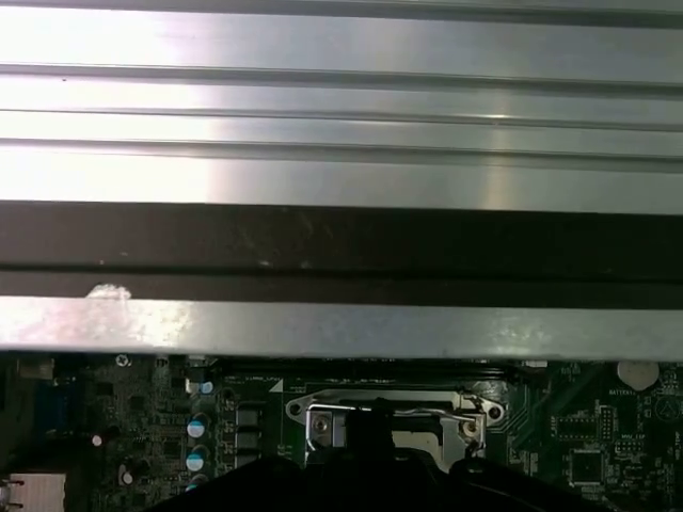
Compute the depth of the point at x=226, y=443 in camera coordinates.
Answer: 20.0 centimetres
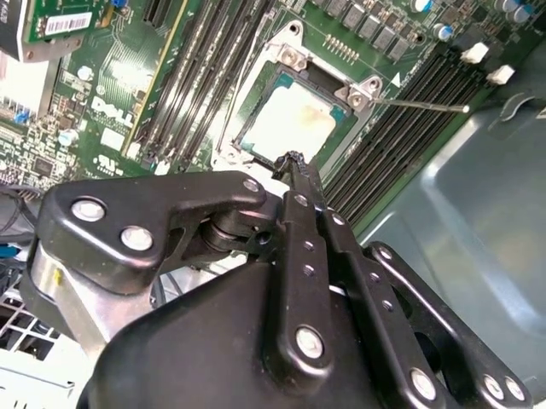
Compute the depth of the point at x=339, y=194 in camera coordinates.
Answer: 23.5 centimetres
